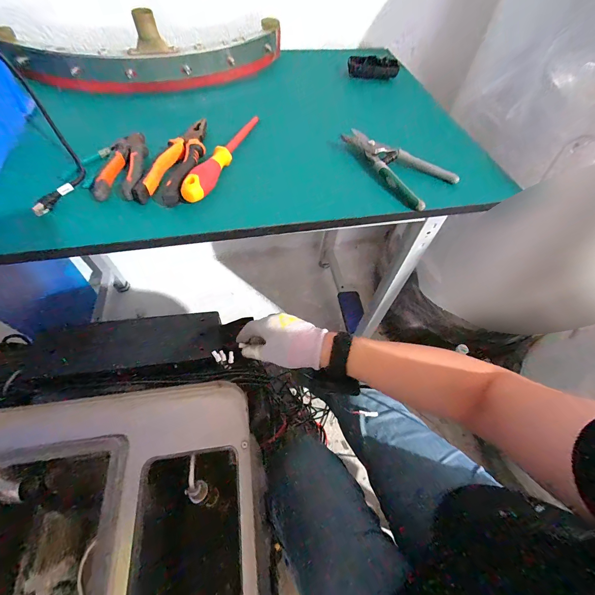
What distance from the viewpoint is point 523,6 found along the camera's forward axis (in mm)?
594

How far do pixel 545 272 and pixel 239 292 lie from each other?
104.5cm

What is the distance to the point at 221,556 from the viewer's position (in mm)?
353

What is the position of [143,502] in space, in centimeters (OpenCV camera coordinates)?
(-17.8, 23.7, 33.7)

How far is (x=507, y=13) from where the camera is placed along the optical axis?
636 millimetres

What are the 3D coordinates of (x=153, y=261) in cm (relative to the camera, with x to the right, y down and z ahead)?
(-60.8, -15.3, 122.7)

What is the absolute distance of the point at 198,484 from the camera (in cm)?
37.4

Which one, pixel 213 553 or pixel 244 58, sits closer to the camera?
pixel 213 553

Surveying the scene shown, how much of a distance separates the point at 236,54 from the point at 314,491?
0.839 meters

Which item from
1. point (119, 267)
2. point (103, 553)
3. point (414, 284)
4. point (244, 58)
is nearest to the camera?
point (103, 553)

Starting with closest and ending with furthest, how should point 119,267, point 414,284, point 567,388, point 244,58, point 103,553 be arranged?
point 103,553, point 244,58, point 567,388, point 414,284, point 119,267

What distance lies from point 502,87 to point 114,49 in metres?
0.818

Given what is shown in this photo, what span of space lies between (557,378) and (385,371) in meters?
0.688

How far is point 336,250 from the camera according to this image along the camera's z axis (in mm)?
1188

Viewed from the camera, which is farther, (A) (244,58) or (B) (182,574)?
(A) (244,58)

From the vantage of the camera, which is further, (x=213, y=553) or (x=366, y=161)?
(x=366, y=161)

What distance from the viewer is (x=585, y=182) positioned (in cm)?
64.2

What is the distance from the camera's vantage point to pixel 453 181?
440mm

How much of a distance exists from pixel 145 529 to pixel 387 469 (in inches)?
15.16

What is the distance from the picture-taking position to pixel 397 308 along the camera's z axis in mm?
1021

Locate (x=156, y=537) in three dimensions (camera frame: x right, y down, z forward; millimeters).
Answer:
(-159, 272, 330)

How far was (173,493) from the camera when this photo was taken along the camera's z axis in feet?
1.187

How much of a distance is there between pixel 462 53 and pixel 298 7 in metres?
0.451
